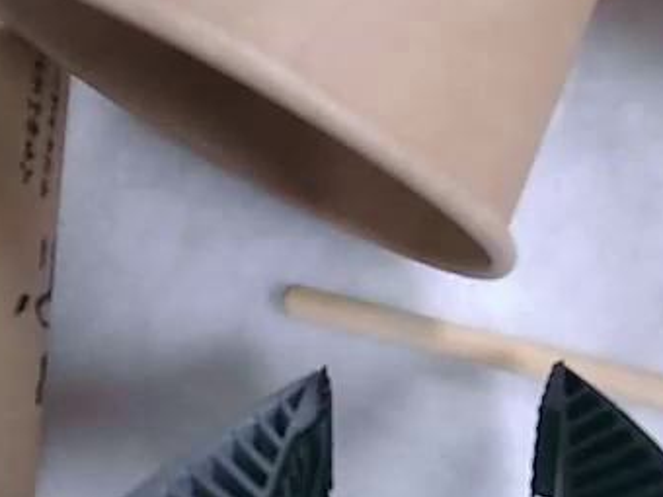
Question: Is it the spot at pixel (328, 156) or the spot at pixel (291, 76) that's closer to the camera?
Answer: The spot at pixel (291, 76).

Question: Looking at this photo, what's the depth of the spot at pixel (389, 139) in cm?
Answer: About 7.8 centimeters.

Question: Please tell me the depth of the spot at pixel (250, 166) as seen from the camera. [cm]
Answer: About 14.0 centimeters.

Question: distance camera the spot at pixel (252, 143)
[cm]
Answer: About 14.0 centimeters.

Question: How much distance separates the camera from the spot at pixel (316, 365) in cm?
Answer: About 14.1 centimeters.

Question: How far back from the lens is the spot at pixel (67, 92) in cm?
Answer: About 13.6 centimeters.

